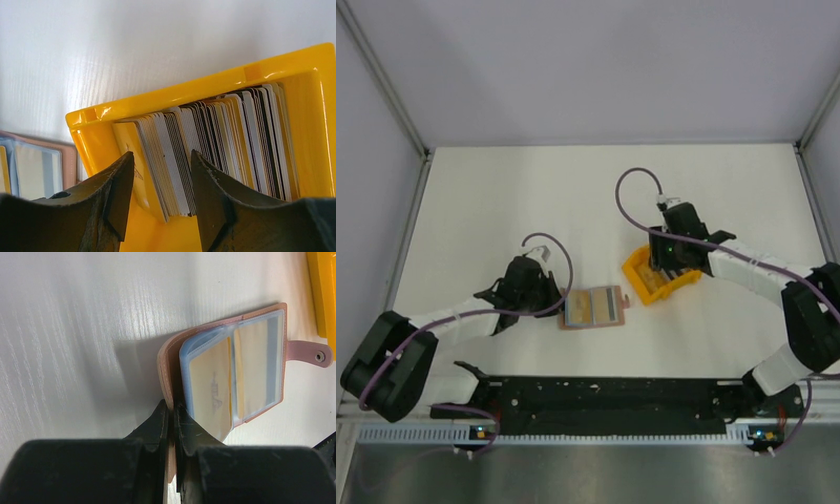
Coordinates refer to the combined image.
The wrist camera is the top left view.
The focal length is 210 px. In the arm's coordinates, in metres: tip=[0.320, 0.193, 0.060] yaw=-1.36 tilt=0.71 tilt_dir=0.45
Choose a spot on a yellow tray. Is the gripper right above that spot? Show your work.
Yellow tray: pixel (210, 89)
Where the gripper would land: (165, 151)
Error right in the image: about 0.032 m
Error up in the image: about 0.047 m
Image right, in the arm's axes = (cos(yaw), sin(yaw)) = (cos(-1.36), sin(-1.36)) = (0.209, -0.978)
Image up, in the arm's axes = (-sin(yaw), cos(yaw)) = (0.978, 0.209)
Move = error right * image right + error up * image up = 0.032 * (0.209, -0.978) + 0.047 * (0.978, 0.209) = (0.053, -0.021) m
Target = tip + move = (0.320, 0.193) + (0.053, -0.021) = (0.373, 0.172) m
Length of the move = sqrt(0.053^2 + (-0.021)^2) = 0.057 m
Lined up (within 0.02 m)? 0.057 >= 0.02, so no
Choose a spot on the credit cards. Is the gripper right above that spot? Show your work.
Credit cards: pixel (210, 136)
Where the gripper would land: (165, 151)
Error right in the image: about 0.034 m
Error up in the image: about 0.013 m
Image right, in the arm's axes = (cos(yaw), sin(yaw)) = (cos(-1.36), sin(-1.36)) = (0.209, -0.978)
Image up, in the arm's axes = (-sin(yaw), cos(yaw)) = (0.978, 0.209)
Move = error right * image right + error up * image up = 0.034 * (0.209, -0.978) + 0.013 * (0.978, 0.209) = (0.020, -0.031) m
Target = tip + move = (0.320, 0.193) + (0.020, -0.031) = (0.340, 0.162) m
Length of the move = sqrt(0.020^2 + (-0.031)^2) = 0.037 m
Lined up (within 0.02 m)? 0.037 >= 0.02, so no
